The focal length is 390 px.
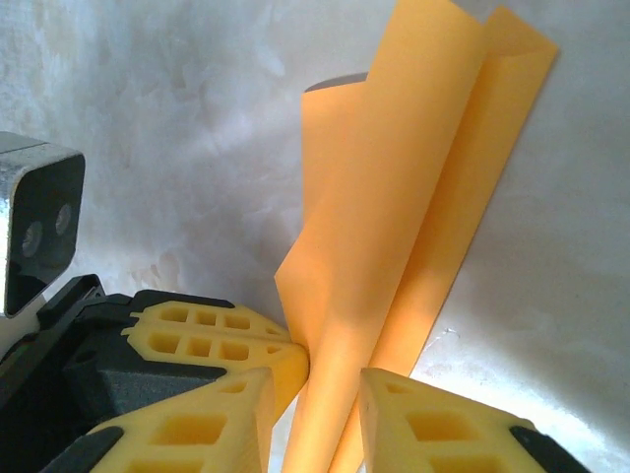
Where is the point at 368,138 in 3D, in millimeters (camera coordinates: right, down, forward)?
(12, -24, 91)

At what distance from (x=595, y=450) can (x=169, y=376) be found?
11.1 cm

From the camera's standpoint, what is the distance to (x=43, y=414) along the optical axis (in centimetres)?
10.9

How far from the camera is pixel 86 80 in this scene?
0.274 m

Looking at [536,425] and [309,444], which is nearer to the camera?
[536,425]

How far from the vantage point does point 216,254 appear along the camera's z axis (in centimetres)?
18.9

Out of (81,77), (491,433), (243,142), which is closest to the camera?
(491,433)

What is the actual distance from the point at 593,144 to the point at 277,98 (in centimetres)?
10.0

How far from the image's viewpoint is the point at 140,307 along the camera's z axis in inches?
5.77

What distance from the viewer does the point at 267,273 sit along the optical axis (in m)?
0.163

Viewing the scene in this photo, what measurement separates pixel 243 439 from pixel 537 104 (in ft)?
0.294

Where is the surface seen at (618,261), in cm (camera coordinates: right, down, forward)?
(6.3, 0.4, 7.9)

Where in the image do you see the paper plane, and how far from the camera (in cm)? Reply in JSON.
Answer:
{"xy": [403, 196], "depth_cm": 9.1}

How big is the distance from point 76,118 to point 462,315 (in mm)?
324

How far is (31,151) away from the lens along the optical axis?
110 mm

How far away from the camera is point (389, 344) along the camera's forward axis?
0.373 feet

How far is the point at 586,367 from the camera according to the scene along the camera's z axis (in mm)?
86

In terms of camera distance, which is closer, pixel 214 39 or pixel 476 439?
pixel 476 439
